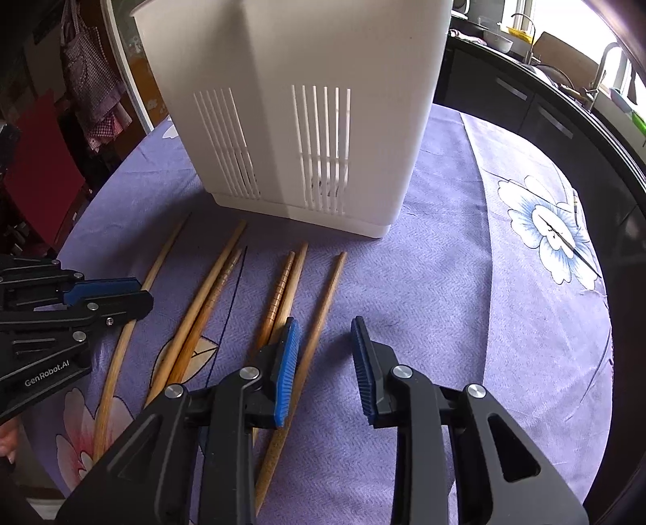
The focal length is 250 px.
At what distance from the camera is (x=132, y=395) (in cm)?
10.8

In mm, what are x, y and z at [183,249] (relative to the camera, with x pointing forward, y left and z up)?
(159, 98, 12)

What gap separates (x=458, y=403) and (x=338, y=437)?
64 millimetres

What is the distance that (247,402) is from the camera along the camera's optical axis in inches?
2.71

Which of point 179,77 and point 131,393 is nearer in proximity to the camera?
point 179,77

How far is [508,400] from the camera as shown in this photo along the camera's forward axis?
0.326 ft

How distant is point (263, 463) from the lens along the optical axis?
0.09 metres

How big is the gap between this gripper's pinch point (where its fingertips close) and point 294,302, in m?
0.02

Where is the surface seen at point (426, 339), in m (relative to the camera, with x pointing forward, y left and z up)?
(0.124, -0.058, -0.040)

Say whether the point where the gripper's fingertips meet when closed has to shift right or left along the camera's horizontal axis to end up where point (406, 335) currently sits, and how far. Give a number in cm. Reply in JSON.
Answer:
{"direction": "right", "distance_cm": 4.5}

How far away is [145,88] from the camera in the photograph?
0.77 m

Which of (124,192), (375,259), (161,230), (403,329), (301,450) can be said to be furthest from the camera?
(124,192)

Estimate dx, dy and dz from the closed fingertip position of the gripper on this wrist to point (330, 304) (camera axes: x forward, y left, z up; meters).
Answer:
(0.007, -0.004, 0.016)

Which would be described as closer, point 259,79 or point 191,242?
point 259,79

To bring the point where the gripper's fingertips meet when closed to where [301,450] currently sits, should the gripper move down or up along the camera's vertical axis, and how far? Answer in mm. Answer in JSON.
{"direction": "down", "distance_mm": 55}

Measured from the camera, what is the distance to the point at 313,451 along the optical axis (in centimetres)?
9.8

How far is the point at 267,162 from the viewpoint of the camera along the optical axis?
0.12 metres

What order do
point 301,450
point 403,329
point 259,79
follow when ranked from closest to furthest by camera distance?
point 259,79 < point 301,450 < point 403,329

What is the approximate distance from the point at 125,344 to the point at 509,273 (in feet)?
0.89

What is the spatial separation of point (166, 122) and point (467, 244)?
0.43m

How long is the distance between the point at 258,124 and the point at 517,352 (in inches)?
7.67

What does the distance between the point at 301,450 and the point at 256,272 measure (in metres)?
0.10

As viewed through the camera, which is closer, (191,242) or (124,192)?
(191,242)

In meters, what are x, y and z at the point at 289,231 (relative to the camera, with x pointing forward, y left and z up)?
(0.162, 0.021, 0.023)

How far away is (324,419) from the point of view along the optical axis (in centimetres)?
10.6

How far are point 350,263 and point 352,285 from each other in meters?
0.01

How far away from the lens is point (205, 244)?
0.525 feet
